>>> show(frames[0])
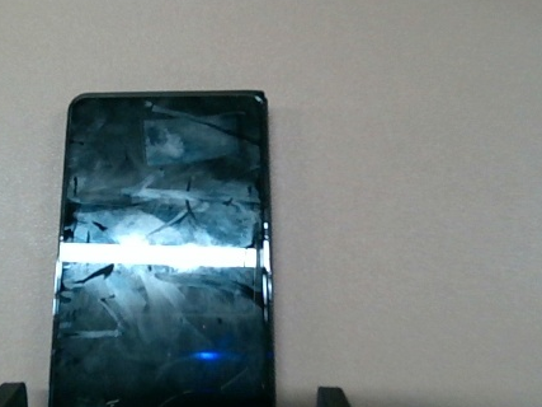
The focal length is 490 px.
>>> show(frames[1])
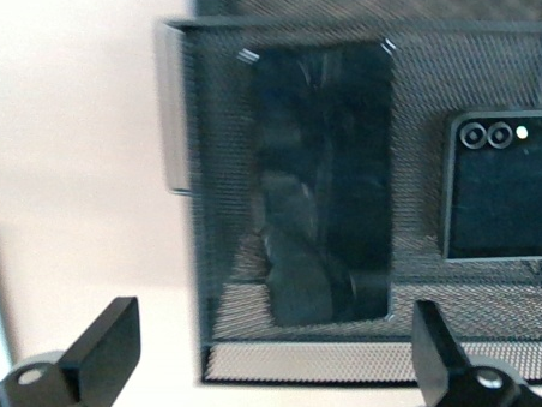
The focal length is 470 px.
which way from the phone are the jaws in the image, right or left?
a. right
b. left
b
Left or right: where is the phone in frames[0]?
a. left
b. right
a
